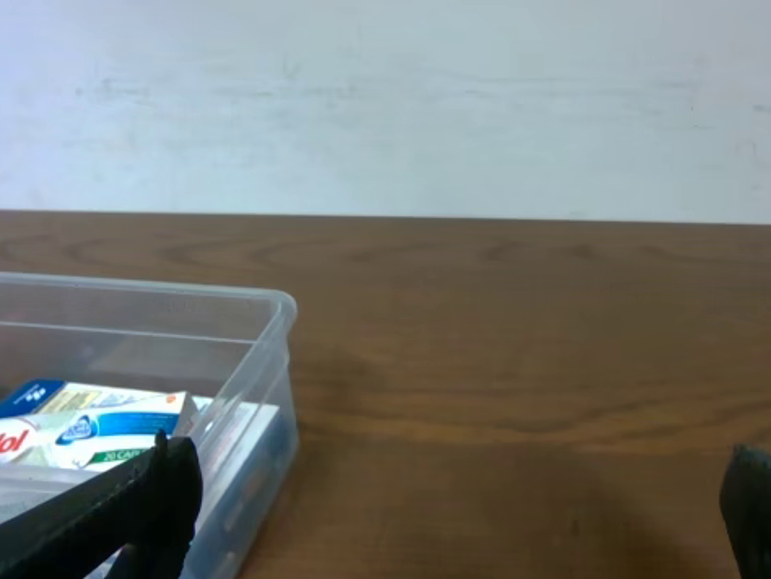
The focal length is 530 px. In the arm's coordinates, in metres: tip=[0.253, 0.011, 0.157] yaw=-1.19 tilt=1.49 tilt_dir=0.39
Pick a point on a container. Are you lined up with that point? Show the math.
Container: at (148, 335)
Where the gripper would land, going straight down: below the image
Gap right in the image ≈ -0.191 m
Gap up in the image ≈ 0.190 m
Image right, in the arm's axes = (cos(yaw), sin(yaw)) = (cos(-1.19), sin(-1.19)) = (0.372, -0.928)
Image up, in the arm's axes = (-sin(yaw), cos(yaw)) = (0.928, 0.372)
Move = gap right · image right + gap up · image up = -0.191 · (0.372, -0.928) + 0.190 · (0.928, 0.372) = (0.105, 0.248) m
New position = tip + move = (0.253, 0.011) + (0.105, 0.248) = (0.358, 0.259) m
Distance to move = √(0.105² + 0.248²) = 0.269 m
Lined up (within 0.02 m)? 0.269 ≥ 0.02, so no
